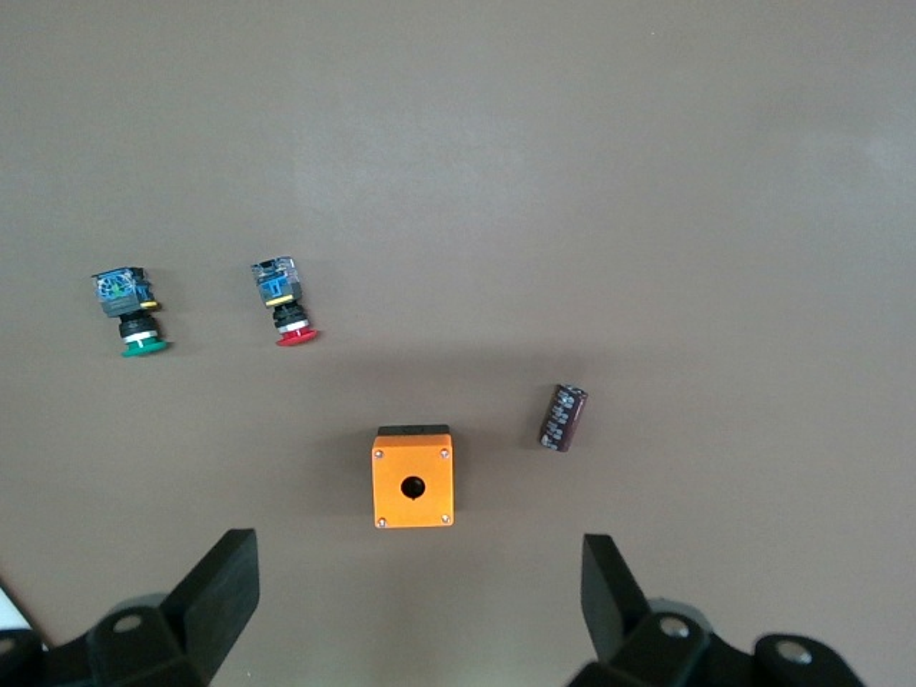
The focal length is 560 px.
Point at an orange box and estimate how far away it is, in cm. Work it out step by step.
Pixel: (411, 457)
Endpoints: (372, 476), (452, 476)
Span in the image = 452 - 372 = 80 px
Real span ~ 7.2 cm
Depth = focal length * real span / span in the image = 560 * 7.2 / 80 = 50.4 cm
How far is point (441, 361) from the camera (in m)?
0.547
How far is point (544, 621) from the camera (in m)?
0.606
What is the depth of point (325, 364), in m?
0.540
